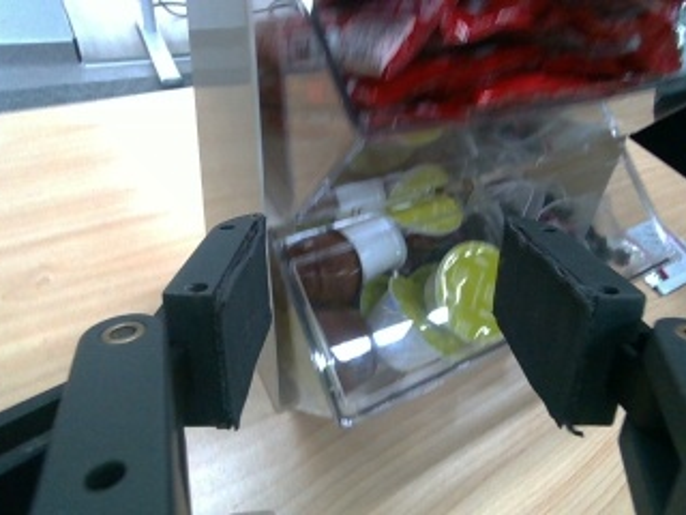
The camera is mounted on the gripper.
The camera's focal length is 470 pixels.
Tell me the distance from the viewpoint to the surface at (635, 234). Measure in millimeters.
Somewhere near 312 millimeters.
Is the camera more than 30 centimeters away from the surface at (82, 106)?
Yes.
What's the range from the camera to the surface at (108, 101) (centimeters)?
About 44.4 centimeters from the camera.
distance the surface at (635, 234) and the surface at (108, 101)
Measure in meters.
That's roughly 0.464 meters.
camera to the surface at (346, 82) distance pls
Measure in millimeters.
Approximately 121 millimeters.
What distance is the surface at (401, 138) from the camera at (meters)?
It's roughly 0.126 meters from the lens.
